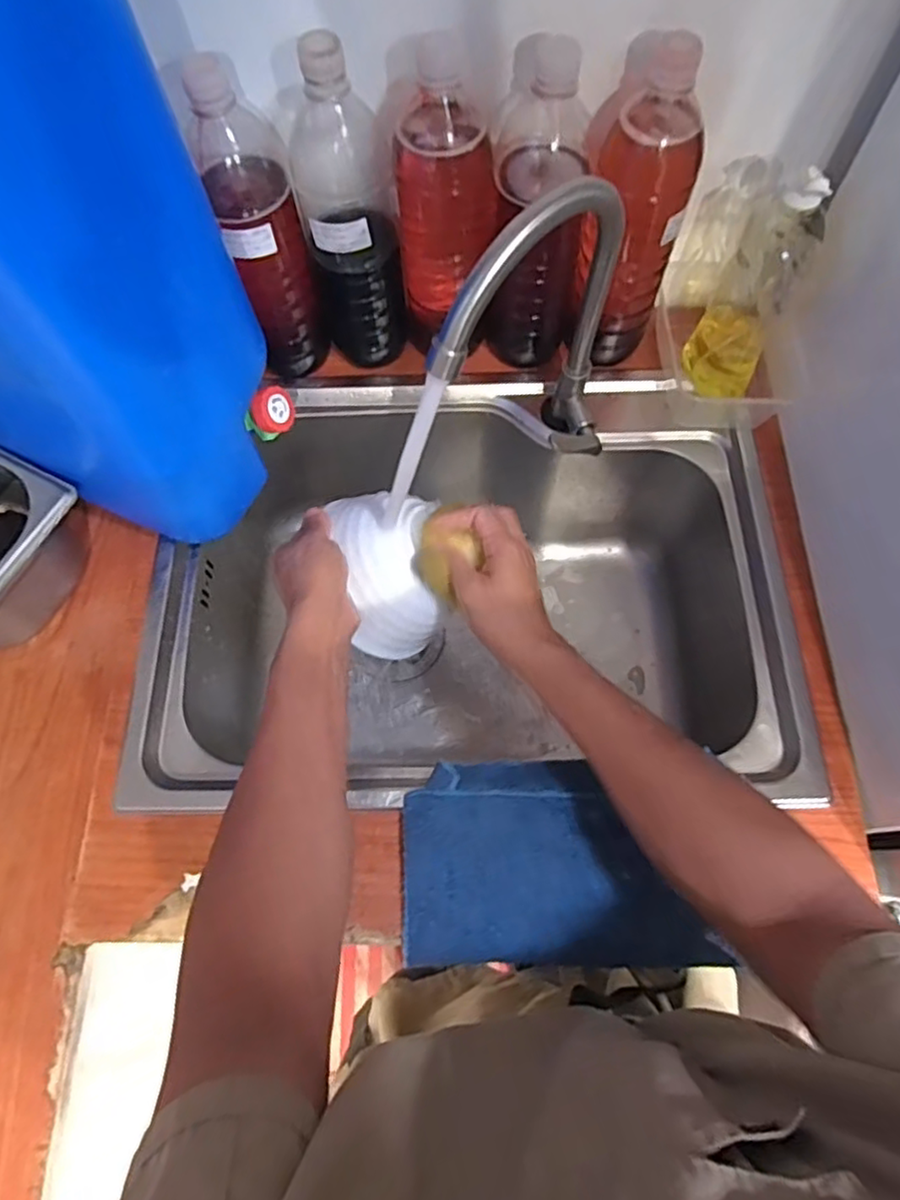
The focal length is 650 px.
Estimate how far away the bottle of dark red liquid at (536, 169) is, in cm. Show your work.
Endpoints: (546, 33), (529, 368)
Actual span ≈ 28.3 cm
Apparent span = √((546 - 529)² + (368 - 33)²) = 335 px
Distance = focal length × actual span / apparent span = 650 × 28.3 / 335 = 54.9 cm
